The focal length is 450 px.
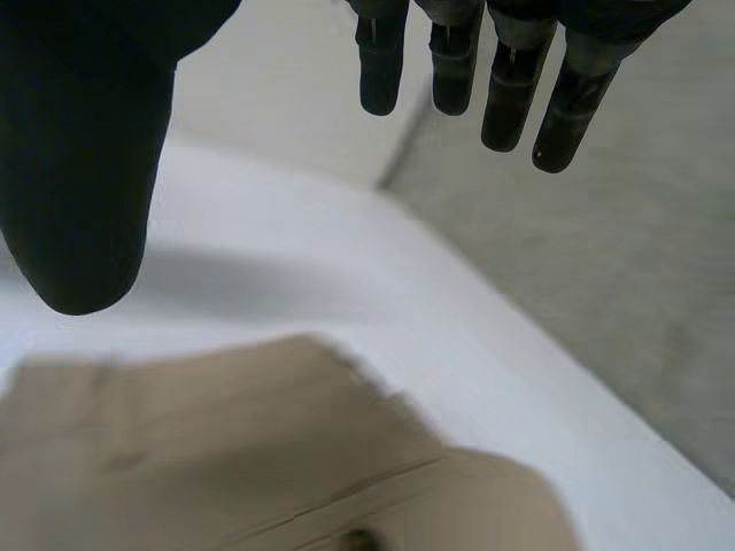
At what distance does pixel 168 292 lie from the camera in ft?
1.210

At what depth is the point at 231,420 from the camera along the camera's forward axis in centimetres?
28.9

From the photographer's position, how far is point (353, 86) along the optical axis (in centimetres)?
79.1

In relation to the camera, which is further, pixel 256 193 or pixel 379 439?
pixel 256 193

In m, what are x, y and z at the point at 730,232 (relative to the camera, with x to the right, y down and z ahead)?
(0.424, -0.045, 0.517)

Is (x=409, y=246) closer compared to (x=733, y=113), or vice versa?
(x=733, y=113)

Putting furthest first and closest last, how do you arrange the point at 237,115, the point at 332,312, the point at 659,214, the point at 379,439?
the point at 237,115 > the point at 659,214 > the point at 332,312 > the point at 379,439

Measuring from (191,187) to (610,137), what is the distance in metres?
0.566

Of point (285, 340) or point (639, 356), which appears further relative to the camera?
point (639, 356)

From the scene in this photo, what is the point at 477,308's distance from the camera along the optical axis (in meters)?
0.648

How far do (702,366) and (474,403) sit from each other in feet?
1.013

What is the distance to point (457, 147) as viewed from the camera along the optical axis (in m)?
0.815

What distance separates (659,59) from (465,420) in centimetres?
53.4

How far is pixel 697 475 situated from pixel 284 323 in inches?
19.78

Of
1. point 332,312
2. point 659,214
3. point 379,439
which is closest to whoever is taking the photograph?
point 379,439

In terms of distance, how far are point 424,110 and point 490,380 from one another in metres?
0.583

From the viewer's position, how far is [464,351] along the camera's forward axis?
0.516 meters

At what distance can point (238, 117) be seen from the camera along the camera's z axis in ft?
2.354

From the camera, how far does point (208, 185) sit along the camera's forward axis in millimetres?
599

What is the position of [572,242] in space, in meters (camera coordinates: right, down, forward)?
(0.302, -0.042, 0.652)

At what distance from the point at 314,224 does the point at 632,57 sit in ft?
1.601

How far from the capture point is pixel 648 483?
44.8 cm

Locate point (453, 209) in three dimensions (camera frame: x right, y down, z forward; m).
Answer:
(0.161, -0.112, 0.815)
